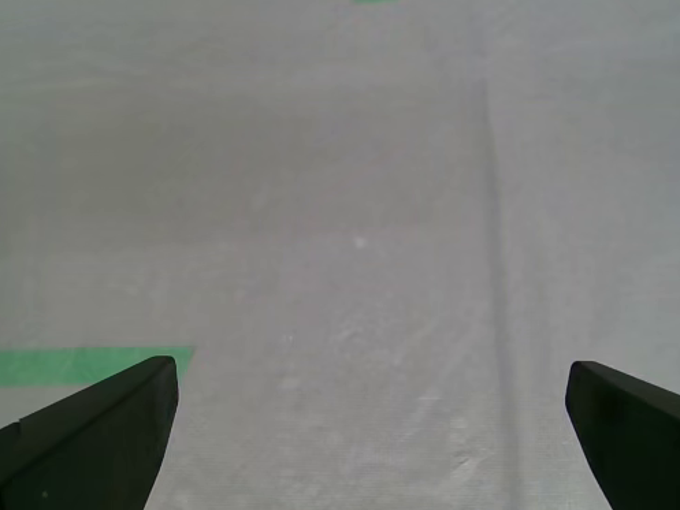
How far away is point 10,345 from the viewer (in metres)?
0.274

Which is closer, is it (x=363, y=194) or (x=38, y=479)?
(x=38, y=479)

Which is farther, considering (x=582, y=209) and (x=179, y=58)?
(x=179, y=58)

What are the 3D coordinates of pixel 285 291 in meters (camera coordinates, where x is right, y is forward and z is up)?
(-0.029, 0.277, -0.020)

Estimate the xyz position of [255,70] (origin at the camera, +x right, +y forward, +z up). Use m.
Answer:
(-0.048, 0.301, 0.103)

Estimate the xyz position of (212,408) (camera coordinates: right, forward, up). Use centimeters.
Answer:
(-6.5, 26.6, -7.9)

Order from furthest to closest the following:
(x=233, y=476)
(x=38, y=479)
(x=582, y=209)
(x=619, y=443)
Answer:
(x=582, y=209) → (x=233, y=476) → (x=619, y=443) → (x=38, y=479)

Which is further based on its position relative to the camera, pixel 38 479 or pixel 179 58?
pixel 179 58

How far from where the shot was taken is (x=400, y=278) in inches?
10.91

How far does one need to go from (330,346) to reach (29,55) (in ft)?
0.791

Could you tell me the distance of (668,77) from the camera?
29.8 centimetres

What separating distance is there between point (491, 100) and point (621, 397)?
0.236 meters

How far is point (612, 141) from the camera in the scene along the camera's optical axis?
0.954 ft

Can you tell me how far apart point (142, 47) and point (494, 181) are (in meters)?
0.212

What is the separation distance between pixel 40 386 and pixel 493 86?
292 mm

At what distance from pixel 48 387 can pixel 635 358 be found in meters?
0.303

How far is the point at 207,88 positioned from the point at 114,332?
0.473 feet

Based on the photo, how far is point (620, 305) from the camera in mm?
273

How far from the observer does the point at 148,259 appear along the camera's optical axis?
28.2cm

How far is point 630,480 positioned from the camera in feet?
0.284

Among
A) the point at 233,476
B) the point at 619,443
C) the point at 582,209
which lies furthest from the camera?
the point at 582,209

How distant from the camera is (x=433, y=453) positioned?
259 millimetres

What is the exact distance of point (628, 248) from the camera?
0.916 ft
